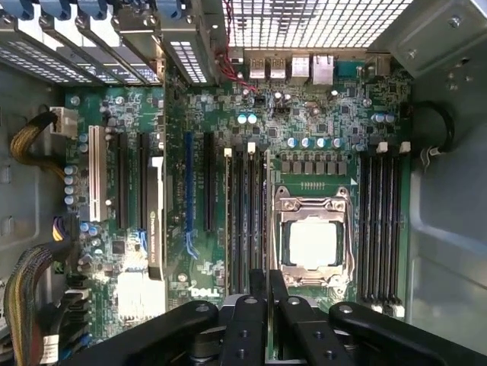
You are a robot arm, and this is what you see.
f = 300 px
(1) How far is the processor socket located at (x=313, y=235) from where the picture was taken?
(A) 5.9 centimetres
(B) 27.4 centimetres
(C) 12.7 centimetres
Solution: B
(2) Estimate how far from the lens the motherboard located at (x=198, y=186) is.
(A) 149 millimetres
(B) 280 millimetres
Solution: B
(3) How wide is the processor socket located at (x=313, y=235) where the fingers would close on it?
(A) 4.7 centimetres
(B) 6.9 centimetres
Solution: B
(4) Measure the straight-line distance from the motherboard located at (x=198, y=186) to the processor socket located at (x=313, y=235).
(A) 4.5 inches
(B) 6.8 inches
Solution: A
